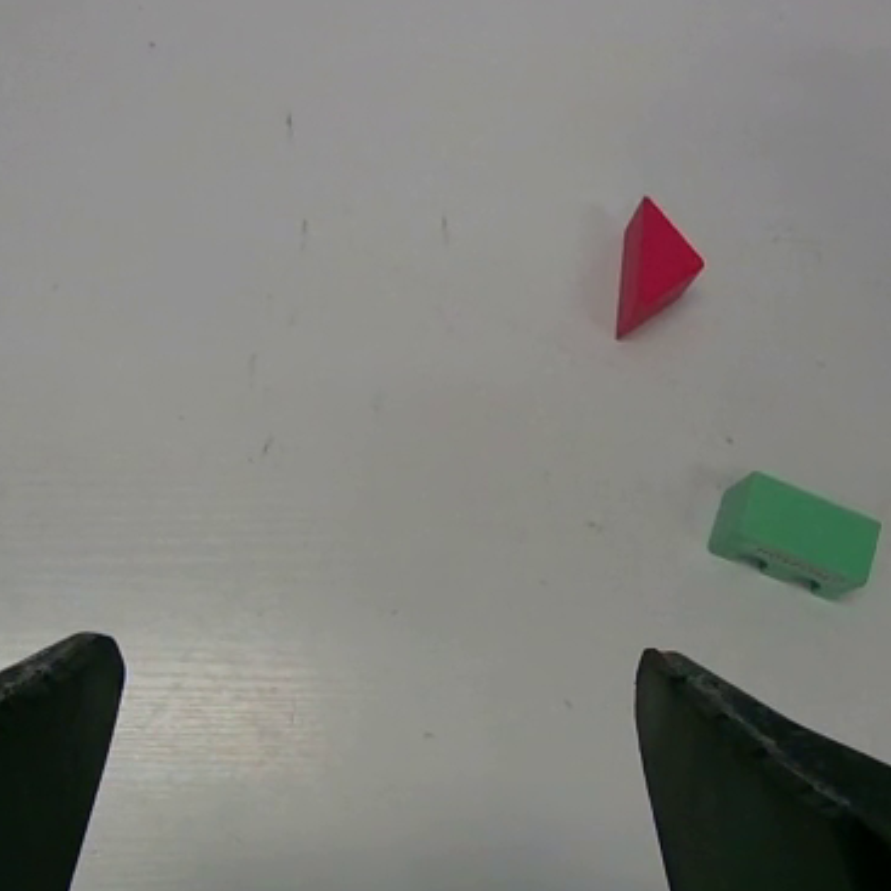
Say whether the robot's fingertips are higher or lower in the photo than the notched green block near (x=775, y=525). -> lower
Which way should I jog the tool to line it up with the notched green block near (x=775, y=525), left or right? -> right
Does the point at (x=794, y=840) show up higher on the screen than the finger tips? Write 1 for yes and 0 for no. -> 0
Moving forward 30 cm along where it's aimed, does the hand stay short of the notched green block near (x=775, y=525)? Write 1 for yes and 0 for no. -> 0
